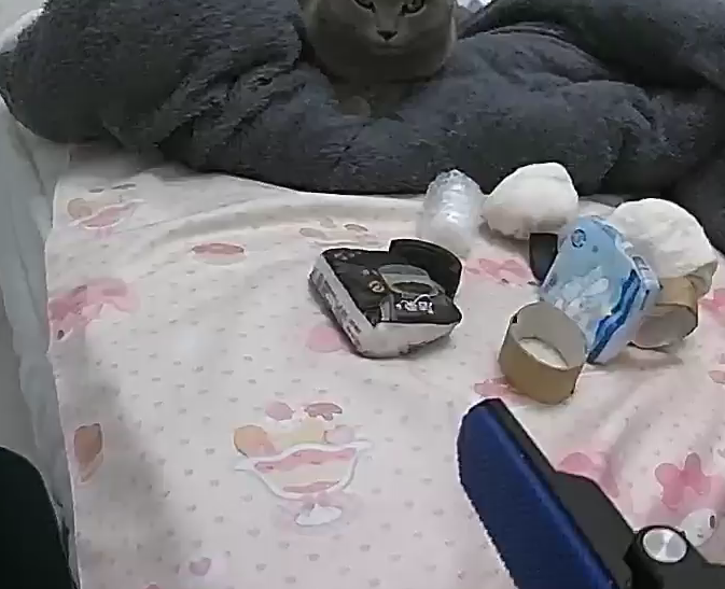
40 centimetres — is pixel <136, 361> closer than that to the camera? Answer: yes
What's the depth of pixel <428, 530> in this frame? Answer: approximately 25.5 centimetres
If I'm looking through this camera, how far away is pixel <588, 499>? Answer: approximately 9.1 centimetres
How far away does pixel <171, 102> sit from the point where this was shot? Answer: approximately 43.1 centimetres
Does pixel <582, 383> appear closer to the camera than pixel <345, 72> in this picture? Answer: yes
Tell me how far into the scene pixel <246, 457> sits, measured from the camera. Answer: approximately 27.2 centimetres
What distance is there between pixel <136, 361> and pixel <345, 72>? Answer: approximately 31.5 centimetres
